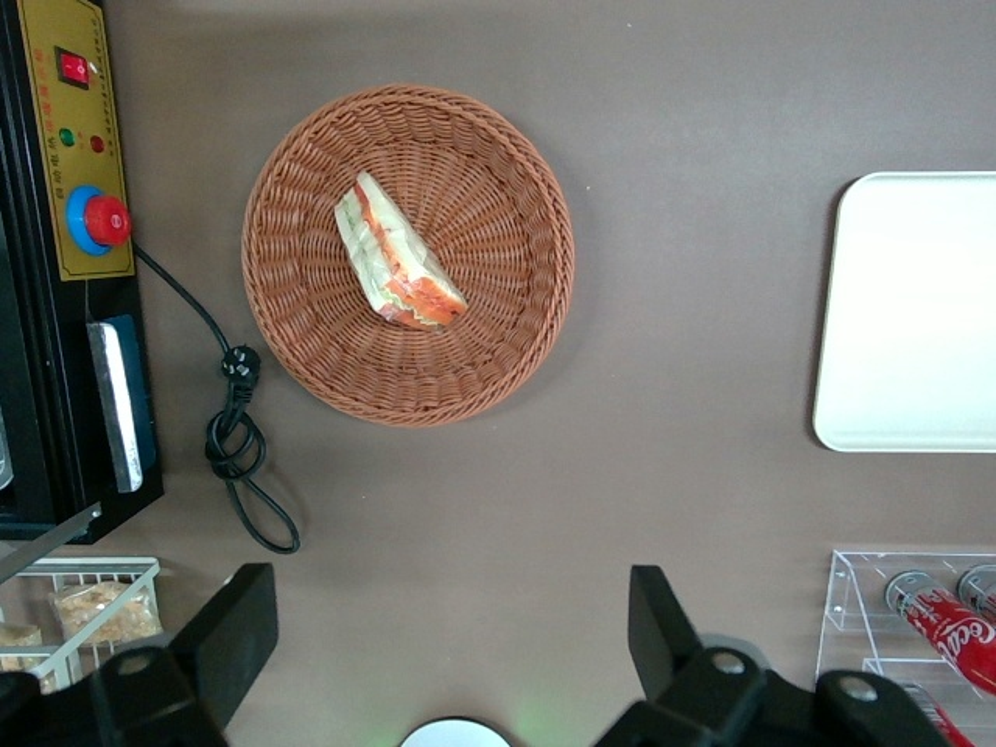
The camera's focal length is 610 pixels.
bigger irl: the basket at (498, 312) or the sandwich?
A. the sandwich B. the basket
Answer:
B
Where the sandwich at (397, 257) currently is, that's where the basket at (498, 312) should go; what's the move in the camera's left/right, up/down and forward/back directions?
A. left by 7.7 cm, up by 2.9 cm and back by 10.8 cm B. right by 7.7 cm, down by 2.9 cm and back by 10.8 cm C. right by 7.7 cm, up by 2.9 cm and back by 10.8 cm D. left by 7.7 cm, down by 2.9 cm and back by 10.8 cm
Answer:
A
